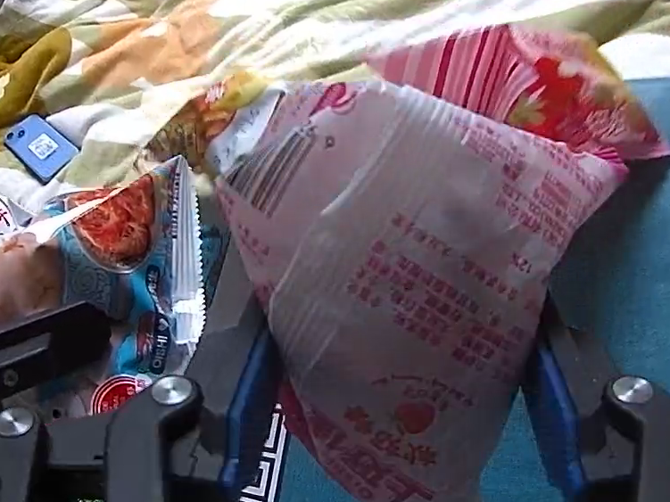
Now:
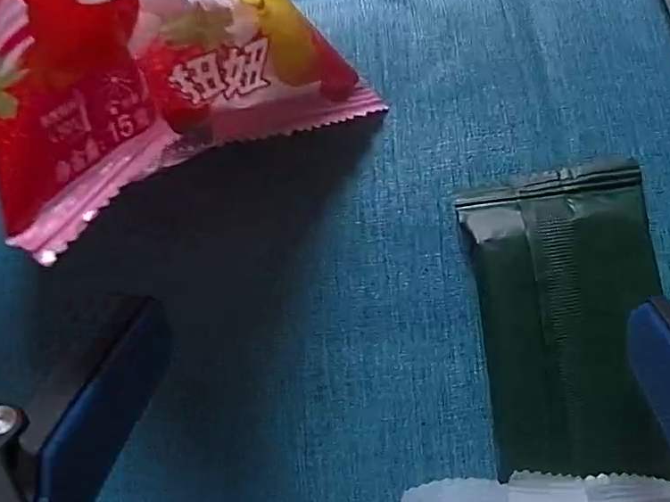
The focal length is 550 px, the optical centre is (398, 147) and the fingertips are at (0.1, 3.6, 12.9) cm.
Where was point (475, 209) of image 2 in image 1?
out of view
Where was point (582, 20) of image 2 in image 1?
out of view
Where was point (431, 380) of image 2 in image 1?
out of view
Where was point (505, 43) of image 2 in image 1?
out of view
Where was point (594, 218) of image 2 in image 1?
out of view
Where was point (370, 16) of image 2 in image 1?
[661, 99]
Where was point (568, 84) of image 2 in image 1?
out of view
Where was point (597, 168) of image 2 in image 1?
out of view
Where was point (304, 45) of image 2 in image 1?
[636, 112]
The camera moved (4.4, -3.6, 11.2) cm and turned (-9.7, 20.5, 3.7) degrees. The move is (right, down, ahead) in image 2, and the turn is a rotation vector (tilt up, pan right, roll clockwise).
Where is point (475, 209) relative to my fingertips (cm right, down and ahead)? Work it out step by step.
In image 1: out of view, so can't triangulate
Depth by eye ≈ 14.4 cm
Right of the camera = (x − centre x) × depth / focal length = (475 − 398) × 14.4 / 550 = 2.0 cm
Down from the camera = (y − centre y) × depth / focal length = (209 − 147) × 14.4 / 550 = 1.6 cm
From the fingertips = (right, down, depth) − fingertips = (2.0, 1.6, 14.4) − (0.1, 3.6, 12.9) = (1.9, -2.0, 1.5) cm
Between the fingers? no
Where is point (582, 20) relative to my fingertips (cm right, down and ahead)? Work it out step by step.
In image 1: out of view, so can't triangulate
Depth by eye ≈ 17.1 cm
Right of the camera ≈ 6.1 cm
Down from the camera ≈ -4.2 cm
From the fingertips = (right, down, depth) − fingertips = (6.1, -4.2, 17.1) − (0.1, 3.6, 12.9) = (6.0, -7.8, 4.2) cm
Between the fingers? no
